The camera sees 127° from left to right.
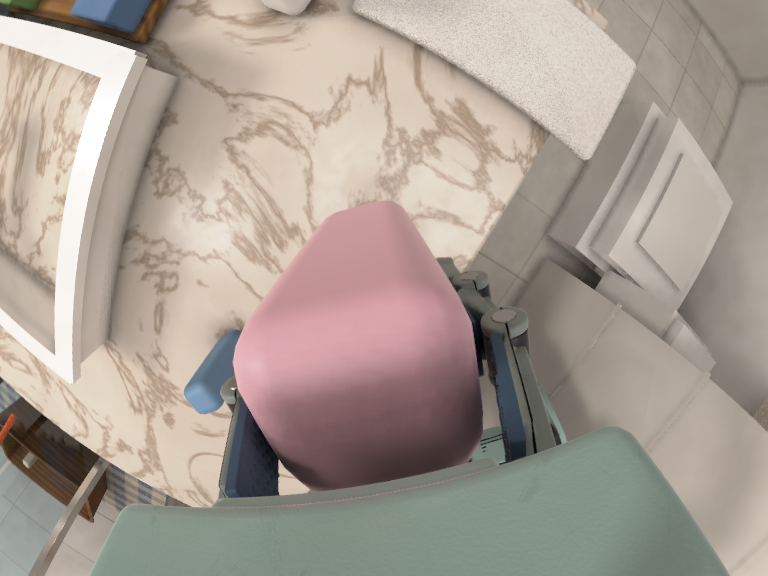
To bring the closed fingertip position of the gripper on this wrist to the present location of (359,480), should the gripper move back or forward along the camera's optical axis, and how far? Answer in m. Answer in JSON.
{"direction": "back", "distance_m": 0.084}

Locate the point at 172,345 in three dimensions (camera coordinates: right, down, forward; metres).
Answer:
(-0.394, 0.107, 0.559)

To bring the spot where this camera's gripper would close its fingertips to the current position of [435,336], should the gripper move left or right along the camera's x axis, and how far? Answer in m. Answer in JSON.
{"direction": "right", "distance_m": 0.017}

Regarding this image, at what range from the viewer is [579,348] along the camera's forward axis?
3.276 feet

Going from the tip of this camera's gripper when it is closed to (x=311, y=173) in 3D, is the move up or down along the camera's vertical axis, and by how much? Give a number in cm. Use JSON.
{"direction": "up", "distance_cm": 17.5}

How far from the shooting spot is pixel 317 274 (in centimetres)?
10.3

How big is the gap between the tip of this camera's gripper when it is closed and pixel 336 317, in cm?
9.3

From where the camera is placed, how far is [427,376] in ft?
0.245

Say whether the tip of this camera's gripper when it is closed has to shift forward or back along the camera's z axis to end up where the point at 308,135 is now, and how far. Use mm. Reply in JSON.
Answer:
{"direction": "forward", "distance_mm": 277}

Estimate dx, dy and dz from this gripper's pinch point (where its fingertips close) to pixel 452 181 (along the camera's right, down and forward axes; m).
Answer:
(0.104, -0.166, 0.310)

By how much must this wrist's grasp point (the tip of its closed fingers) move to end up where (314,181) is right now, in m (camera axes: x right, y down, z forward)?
(-0.093, -0.164, 0.302)

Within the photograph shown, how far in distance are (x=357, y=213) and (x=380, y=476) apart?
0.506ft

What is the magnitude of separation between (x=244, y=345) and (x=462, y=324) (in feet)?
0.172

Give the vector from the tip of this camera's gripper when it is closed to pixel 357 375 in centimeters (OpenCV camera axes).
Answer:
(0.0, 0.6, -9.6)

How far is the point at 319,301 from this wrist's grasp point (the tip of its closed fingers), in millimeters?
88

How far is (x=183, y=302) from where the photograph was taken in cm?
52.9

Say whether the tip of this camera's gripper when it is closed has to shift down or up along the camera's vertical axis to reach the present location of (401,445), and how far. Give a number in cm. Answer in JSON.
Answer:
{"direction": "down", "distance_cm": 2.7}

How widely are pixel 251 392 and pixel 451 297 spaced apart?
54 millimetres

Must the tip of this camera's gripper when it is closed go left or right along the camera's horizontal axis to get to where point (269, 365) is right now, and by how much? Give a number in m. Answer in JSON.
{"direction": "left", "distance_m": 0.021}

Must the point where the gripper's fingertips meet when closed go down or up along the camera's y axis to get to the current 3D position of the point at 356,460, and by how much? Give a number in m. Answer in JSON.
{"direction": "down", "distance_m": 0.032}
